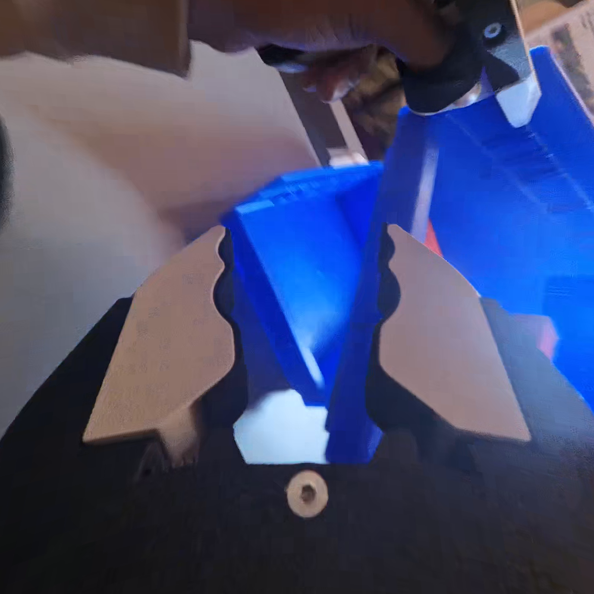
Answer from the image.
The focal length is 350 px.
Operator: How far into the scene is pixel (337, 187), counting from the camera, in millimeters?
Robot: Approx. 480 millimeters
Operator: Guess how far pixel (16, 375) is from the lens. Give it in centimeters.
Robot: Approx. 22 centimeters
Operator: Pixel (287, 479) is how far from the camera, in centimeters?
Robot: Approx. 6 centimeters
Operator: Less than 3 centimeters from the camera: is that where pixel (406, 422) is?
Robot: No
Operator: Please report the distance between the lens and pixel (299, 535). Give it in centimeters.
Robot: Approx. 5 centimeters
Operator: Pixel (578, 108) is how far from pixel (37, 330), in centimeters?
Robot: Approx. 35 centimeters
